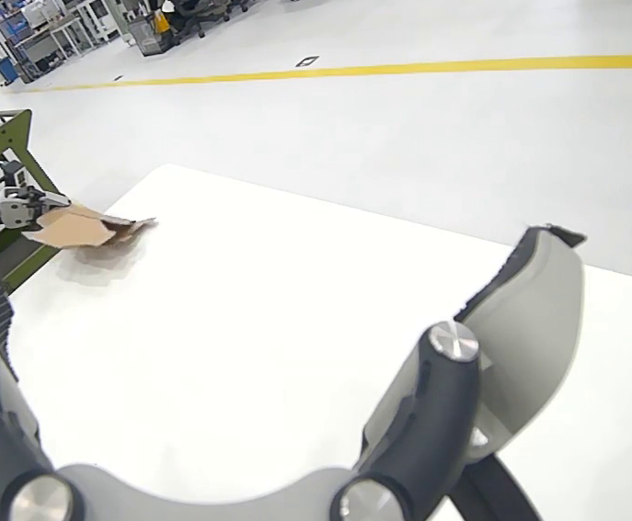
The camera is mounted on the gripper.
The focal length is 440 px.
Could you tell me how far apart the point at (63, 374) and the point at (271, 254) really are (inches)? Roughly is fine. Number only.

12

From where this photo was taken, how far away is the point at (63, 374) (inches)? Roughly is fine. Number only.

20

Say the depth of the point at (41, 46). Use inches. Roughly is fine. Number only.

128

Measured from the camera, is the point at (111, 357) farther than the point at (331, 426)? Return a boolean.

true

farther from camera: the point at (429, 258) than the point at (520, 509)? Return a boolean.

true

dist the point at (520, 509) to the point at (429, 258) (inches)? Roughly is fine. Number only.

15

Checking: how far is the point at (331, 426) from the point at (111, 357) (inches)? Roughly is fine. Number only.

11

